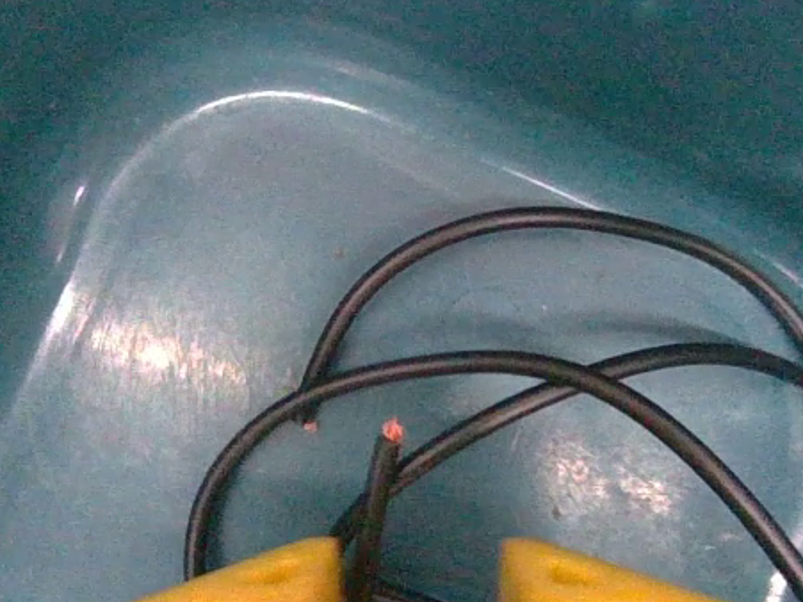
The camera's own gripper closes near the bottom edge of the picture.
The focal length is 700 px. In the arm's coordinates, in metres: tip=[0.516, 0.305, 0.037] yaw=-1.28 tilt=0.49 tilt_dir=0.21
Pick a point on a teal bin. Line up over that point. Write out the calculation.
Teal bin: at (157, 105)
Going straight down, the gripper lands at: (415, 535)
Offset right in the picture ≈ -0.038 m
Offset up in the picture ≈ 0.065 m
Picture right, in the arm's axes = (cos(yaw), sin(yaw)) = (cos(-1.28), sin(-1.28)) = (0.287, -0.958)
Picture up, in the arm's axes = (-sin(yaw), cos(yaw)) = (0.958, 0.287)
Move = offset right · picture right + offset up · picture up = -0.038 · (0.287, -0.958) + 0.065 · (0.958, 0.287) = (0.051, 0.055) m
New position = tip + move = (0.516, 0.305) + (0.051, 0.055) = (0.567, 0.360) m
Length of the move = √(0.051² + 0.055²) = 0.075 m
Lined up already (within 0.02 m)? 0.075 ≥ 0.02, so no
